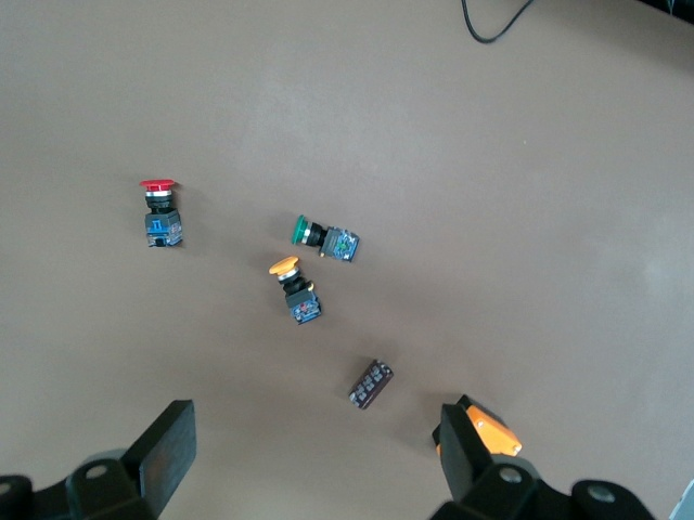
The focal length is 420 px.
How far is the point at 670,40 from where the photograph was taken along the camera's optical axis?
50.4cm

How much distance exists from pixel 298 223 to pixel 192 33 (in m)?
0.255

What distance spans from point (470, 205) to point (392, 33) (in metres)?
0.228

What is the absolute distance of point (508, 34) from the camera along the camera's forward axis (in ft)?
1.633

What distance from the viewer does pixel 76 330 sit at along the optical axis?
1.799 feet

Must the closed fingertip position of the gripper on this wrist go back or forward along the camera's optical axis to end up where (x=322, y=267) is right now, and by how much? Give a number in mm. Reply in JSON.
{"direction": "forward", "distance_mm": 378}

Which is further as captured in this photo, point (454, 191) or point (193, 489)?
point (193, 489)

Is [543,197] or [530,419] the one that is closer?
[543,197]

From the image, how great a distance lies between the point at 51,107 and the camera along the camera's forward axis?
49.8cm

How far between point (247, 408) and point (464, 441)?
507 millimetres

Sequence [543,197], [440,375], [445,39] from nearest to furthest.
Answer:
1. [445,39]
2. [543,197]
3. [440,375]

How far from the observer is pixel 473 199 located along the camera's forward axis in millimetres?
531

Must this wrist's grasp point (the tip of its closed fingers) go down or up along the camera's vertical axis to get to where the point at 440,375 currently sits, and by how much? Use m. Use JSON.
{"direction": "down", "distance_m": 0.096}

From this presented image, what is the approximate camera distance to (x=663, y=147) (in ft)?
1.725

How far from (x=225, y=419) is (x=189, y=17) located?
51.2 cm

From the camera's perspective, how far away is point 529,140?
52.0 centimetres

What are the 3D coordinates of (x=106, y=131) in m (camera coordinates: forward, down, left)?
(0.505, -0.158, 0.295)

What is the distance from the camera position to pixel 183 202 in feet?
1.713

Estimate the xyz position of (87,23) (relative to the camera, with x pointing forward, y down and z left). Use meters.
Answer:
(0.483, -0.278, 0.305)

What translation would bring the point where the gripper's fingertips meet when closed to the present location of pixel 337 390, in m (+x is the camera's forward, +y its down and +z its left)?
(0.409, 0.116, 0.005)

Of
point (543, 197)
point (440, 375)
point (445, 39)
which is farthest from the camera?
point (440, 375)

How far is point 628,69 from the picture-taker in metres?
0.508

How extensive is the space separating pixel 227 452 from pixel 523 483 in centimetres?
57.1

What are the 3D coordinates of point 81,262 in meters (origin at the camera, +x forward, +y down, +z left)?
(0.532, 0.001, 0.342)

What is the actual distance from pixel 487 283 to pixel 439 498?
1.071ft

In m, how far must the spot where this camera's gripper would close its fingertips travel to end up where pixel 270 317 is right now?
0.399
